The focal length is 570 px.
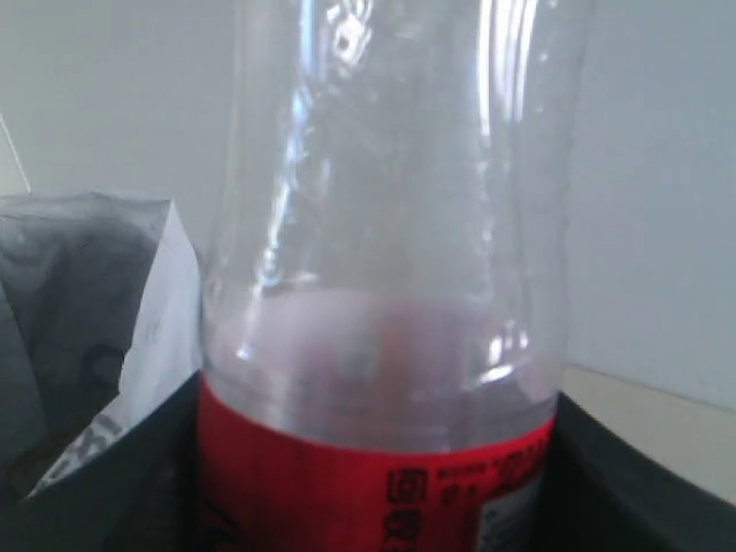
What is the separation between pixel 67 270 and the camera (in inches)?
14.85

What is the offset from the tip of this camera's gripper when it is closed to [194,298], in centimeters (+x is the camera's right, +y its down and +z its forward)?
(-8.5, -0.9, 16.3)

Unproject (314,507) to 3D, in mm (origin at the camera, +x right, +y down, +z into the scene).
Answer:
(-7, 34, 76)

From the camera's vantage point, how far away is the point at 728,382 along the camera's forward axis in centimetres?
48.6

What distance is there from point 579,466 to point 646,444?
0.483 m

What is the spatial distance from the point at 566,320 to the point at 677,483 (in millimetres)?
465

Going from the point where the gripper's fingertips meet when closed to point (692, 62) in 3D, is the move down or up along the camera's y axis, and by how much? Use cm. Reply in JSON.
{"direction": "up", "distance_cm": 15.9}

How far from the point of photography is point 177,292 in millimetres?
270

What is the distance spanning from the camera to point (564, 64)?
0.405 meters

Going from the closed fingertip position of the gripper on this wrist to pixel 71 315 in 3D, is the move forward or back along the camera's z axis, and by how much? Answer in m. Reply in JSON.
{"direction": "forward", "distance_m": 0.271}

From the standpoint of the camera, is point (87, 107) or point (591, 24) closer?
point (591, 24)

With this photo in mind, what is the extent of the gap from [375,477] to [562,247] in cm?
44.2

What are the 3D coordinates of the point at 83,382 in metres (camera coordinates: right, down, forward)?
(-0.197, 0.091, 0.399)

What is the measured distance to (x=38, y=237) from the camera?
36.9 centimetres

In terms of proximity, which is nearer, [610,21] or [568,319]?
[610,21]

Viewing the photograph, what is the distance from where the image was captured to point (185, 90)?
0.608 m

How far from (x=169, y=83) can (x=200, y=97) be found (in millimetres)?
42

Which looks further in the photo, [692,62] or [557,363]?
[557,363]

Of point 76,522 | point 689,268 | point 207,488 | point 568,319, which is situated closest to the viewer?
point 76,522

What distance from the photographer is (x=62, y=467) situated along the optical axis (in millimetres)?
196

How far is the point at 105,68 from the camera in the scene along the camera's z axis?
0.652 meters

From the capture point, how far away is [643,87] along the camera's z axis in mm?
406

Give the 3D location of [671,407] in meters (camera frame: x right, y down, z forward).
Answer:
(0.279, 0.143, 0.524)

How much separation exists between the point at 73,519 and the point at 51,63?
0.765m

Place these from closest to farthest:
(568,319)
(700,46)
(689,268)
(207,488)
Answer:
(207,488) → (700,46) → (689,268) → (568,319)

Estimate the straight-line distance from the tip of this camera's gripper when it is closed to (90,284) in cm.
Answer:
31.7

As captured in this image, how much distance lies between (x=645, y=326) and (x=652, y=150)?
161 millimetres
